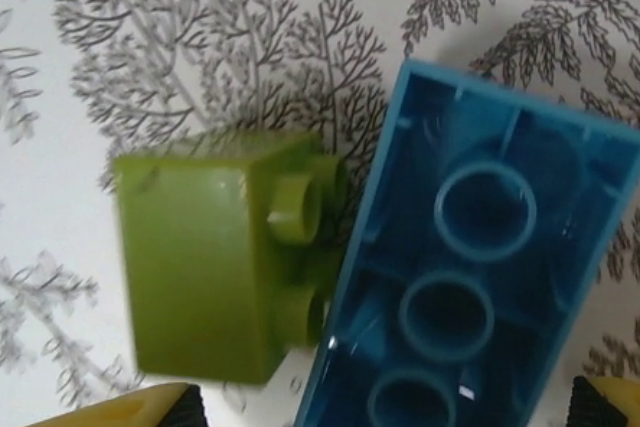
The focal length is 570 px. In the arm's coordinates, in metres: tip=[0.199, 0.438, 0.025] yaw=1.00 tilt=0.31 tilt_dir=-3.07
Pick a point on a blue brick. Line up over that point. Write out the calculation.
Blue brick: at (470, 307)
Where the gripper would land: (387, 406)
Offset right in the picture ≈ 0.014 m
Offset up in the picture ≈ 0.021 m
Picture right, in the arm's axes = (cos(yaw), sin(yaw)) = (cos(1.00), sin(1.00)) = (0.540, 0.841)
Picture up, in the arm's axes = (-sin(yaw), cos(yaw)) = (-0.841, 0.540)
Move = offset right × picture right + offset up × picture up = 0.014 × (0.540, 0.841) + 0.021 × (-0.841, 0.540) = (-0.010, 0.023) m
Target = tip + move = (0.199, 0.438) + (-0.010, 0.023) = (0.189, 0.461) m
Distance to move = √((-0.010)² + 0.023²) = 0.025 m
Already lined up (within 0.02 m)? 0.025 ≥ 0.02, so no
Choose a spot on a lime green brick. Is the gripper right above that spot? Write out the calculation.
Lime green brick: at (211, 257)
Where the gripper would land: (387, 406)
Offset right in the picture ≈ -0.019 m
Offset up in the picture ≈ 0.031 m
Picture right, in the arm's axes = (cos(yaw), sin(yaw)) = (cos(1.00), sin(1.00)) = (0.540, 0.841)
Picture up, in the arm's axes = (-sin(yaw), cos(yaw)) = (-0.841, 0.540)
Move = offset right × picture right + offset up × picture up = -0.019 × (0.540, 0.841) + 0.031 × (-0.841, 0.540) = (-0.036, 0.001) m
Target = tip + move = (0.199, 0.438) + (-0.036, 0.001) = (0.163, 0.439) m
Distance to move = √((-0.036)² + 0.001²) = 0.036 m
Lined up (within 0.02 m)? 0.036 ≥ 0.02, so no
